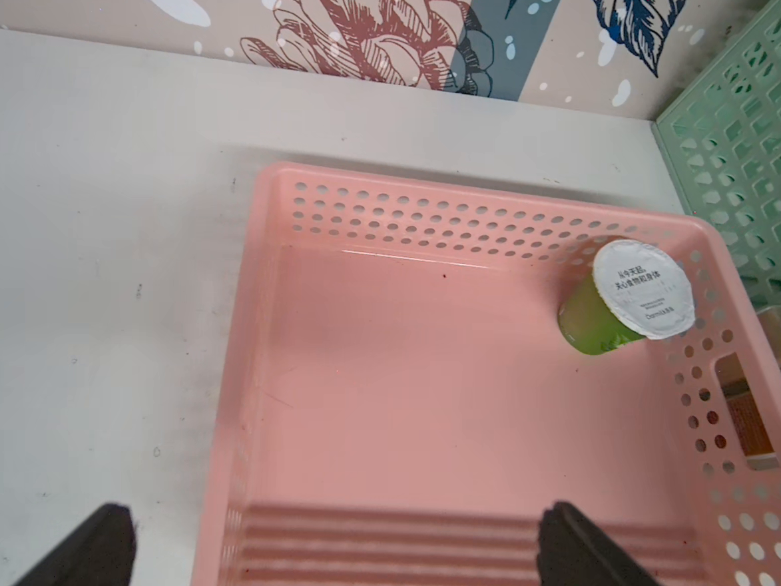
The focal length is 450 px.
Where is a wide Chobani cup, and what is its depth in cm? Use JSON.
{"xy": [631, 301], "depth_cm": 30.5}
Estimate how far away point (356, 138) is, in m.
0.438
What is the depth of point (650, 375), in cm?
35.2
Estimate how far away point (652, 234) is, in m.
0.334
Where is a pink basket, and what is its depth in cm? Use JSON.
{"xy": [413, 417], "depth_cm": 31.8}
